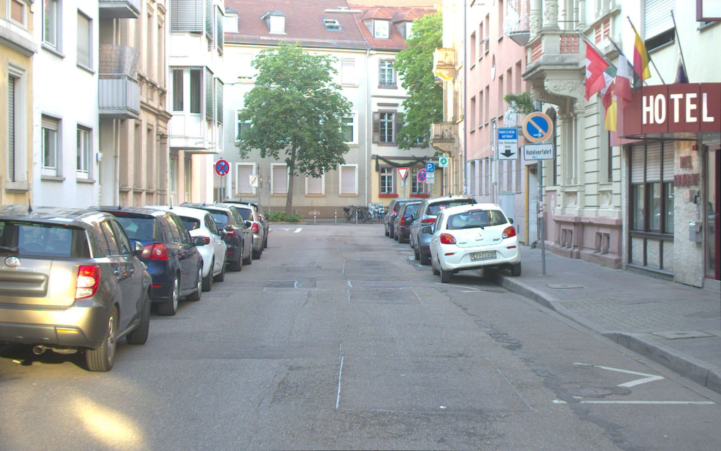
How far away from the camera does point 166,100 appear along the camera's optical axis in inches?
1650

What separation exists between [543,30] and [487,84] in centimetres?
2133

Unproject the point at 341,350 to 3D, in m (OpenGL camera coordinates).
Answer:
(-0.17, -1.36, -13.59)

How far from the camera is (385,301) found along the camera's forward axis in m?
20.1

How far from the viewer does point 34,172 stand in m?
24.9

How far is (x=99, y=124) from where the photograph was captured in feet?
103

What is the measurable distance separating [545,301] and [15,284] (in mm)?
10869

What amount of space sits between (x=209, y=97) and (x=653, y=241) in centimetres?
2692

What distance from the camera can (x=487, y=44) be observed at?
56.1m

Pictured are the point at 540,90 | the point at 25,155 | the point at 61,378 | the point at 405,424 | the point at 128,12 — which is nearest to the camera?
the point at 405,424

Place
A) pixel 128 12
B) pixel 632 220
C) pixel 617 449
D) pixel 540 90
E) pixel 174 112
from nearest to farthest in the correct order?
1. pixel 617 449
2. pixel 632 220
3. pixel 128 12
4. pixel 540 90
5. pixel 174 112

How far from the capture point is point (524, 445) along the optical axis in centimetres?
847

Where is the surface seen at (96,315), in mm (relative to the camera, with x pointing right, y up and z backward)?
(-2350, -844, -11571)

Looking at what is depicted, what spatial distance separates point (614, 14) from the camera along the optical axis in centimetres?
2780

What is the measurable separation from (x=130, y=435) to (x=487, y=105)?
48.5 m

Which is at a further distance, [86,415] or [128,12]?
[128,12]

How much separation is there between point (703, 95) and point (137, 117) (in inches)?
855

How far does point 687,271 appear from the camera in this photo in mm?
22295

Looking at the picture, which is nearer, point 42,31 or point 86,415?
point 86,415

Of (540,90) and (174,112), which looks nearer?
(540,90)

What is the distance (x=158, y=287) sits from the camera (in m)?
14.6

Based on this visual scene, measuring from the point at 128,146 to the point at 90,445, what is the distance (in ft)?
90.1

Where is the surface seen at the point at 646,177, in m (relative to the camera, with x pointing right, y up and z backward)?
(5.80, 0.86, -25.88)
